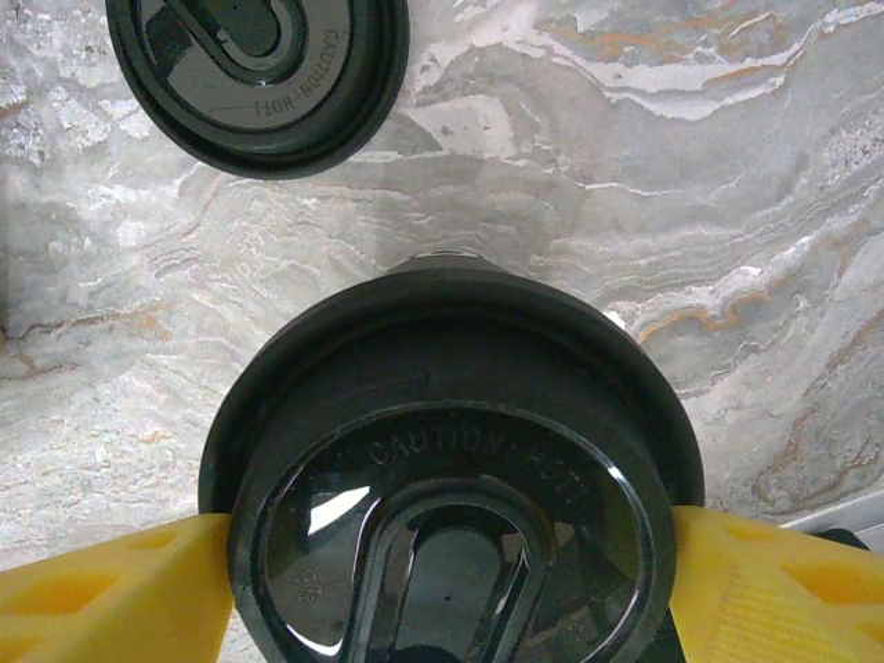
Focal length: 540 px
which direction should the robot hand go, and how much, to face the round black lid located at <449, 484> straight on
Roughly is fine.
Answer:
Left 0 cm, up 2 cm
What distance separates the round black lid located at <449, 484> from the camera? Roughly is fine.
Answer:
8 cm
